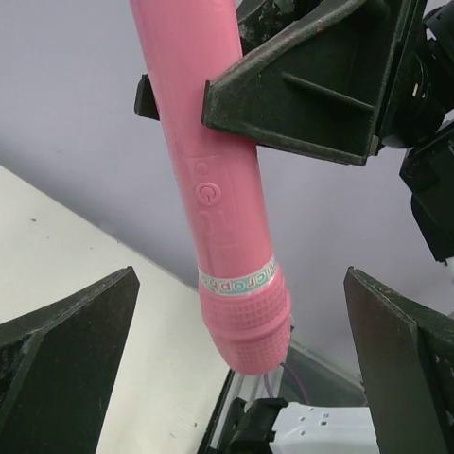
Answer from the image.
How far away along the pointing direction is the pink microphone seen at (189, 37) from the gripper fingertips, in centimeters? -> 3.4cm.
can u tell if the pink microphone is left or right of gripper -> Left.
